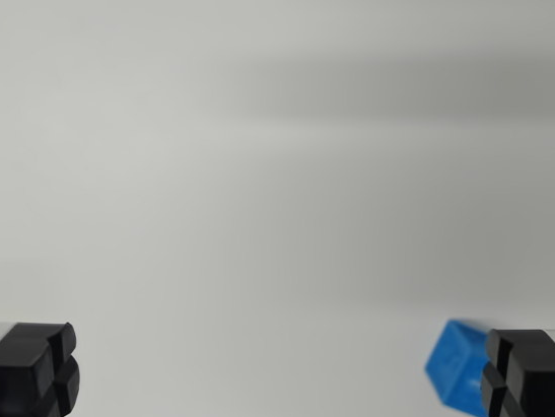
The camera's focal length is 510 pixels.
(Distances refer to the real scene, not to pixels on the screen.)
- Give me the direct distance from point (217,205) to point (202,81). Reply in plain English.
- My estimate is 100 millimetres.
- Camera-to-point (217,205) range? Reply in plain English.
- Depth: 426 millimetres.
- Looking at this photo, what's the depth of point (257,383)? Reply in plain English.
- Estimated at 466 millimetres.
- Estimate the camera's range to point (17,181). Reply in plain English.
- Maybe 424 millimetres.
